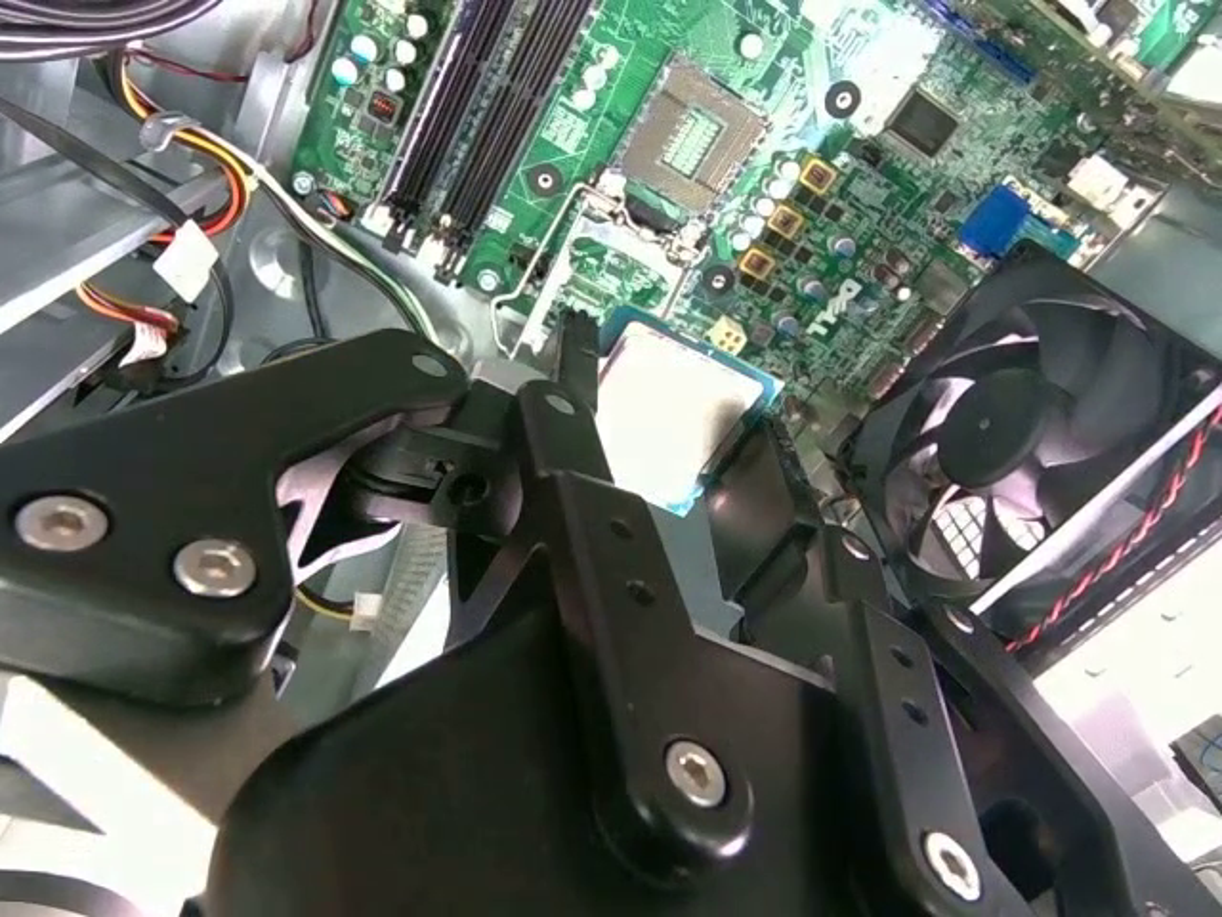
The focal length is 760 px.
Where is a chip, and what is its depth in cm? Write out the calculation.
Pixel: (697, 132)
Edges: (660, 194), (723, 89)
Size in the image = sqrt((723 - 660)^2 + (194 - 89)^2) = 122 px
True size ≈ 4.0 cm
Depth = focal length * true size / size in the image = 760 * 4.0 / 122 = 24.9 cm
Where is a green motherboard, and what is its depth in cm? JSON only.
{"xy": [760, 172], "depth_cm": 26.8}
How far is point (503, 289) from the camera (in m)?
0.29
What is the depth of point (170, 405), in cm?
7.8
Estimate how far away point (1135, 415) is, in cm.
17.7
